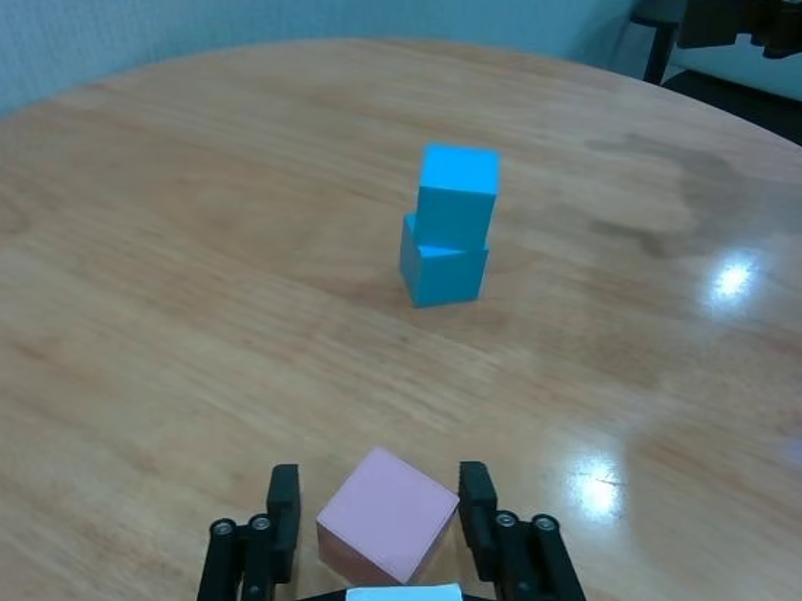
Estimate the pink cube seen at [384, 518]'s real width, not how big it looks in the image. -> About 3.1 centimetres.
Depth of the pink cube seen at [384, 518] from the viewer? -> Depth: 16.0 centimetres.
